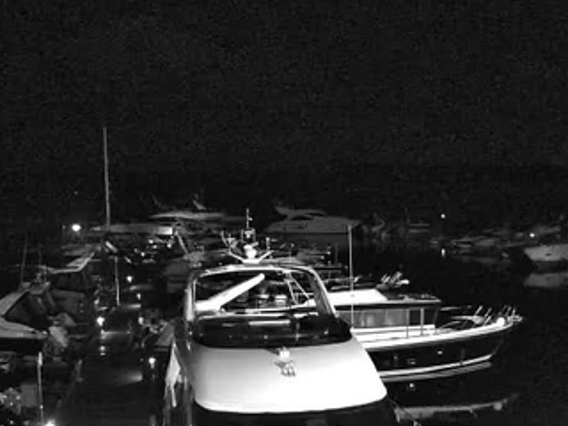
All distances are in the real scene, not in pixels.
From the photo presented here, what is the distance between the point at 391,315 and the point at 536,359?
862 centimetres

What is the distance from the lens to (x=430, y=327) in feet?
55.4

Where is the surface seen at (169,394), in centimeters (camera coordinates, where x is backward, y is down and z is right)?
(-722, 224, -141)

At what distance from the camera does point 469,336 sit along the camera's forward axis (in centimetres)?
1681

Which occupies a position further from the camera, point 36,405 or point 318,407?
point 36,405

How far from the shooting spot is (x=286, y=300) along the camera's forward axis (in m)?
12.1

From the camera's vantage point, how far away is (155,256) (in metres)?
36.1

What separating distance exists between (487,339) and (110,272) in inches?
852

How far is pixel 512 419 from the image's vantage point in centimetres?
1630

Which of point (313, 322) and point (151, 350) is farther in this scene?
point (151, 350)

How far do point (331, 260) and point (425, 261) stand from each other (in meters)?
11.5

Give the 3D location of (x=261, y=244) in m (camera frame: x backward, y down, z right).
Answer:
(-28.14, 1.50, -1.04)

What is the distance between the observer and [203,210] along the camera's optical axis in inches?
2099

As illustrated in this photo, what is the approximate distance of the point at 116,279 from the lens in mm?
27520

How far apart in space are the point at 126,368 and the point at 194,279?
5.82 metres

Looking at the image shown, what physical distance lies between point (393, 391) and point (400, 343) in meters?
1.78

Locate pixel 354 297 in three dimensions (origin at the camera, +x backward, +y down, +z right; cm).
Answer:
(-1695, 243, 201)

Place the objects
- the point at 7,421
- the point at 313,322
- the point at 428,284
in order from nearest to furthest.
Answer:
the point at 313,322 < the point at 7,421 < the point at 428,284

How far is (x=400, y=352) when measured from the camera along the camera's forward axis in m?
16.2

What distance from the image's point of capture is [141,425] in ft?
33.7

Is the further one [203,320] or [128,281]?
[128,281]

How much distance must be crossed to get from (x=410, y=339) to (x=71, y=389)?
29.0 feet

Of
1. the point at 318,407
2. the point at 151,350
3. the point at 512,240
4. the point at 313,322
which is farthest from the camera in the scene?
the point at 512,240
